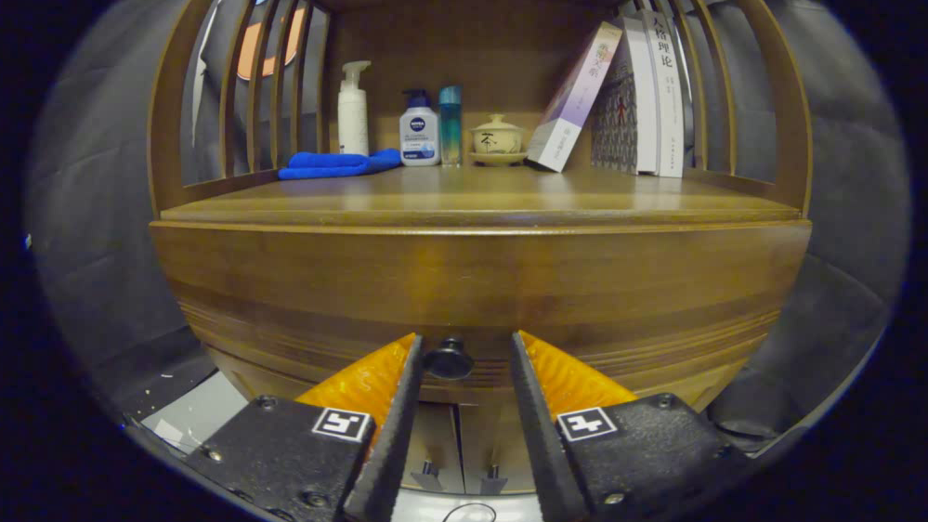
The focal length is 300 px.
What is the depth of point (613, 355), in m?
0.145
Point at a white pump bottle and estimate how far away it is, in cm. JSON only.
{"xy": [354, 113], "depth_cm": 40.2}
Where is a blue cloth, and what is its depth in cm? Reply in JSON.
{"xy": [312, 164], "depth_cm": 34.8}
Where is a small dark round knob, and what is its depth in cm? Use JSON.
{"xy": [449, 364], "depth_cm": 13.0}
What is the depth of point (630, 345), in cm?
14.3
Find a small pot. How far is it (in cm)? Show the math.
Position in the image: (494, 137)
Endpoints: (472, 134), (522, 134)
Span in pixels = 522 − 472 = 50 px
Real span ≈ 6.9 cm
Distance = focal length × real span ÷ span in pixels = 300 × 6.9 ÷ 50 = 41.4 cm
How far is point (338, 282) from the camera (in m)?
0.142
